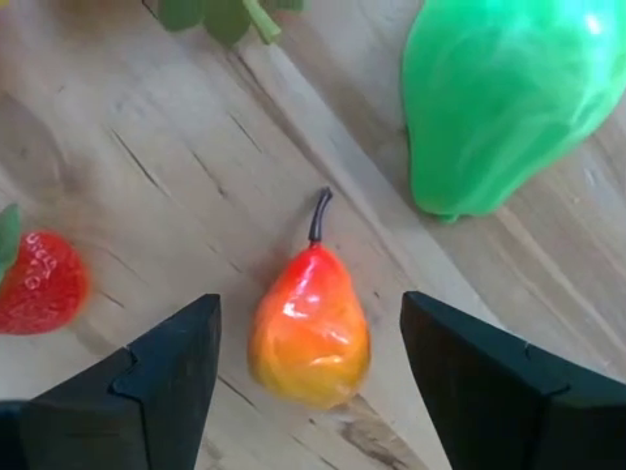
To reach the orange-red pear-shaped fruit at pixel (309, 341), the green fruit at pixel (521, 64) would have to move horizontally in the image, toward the left.
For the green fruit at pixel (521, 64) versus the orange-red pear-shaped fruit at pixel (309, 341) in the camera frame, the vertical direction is up.
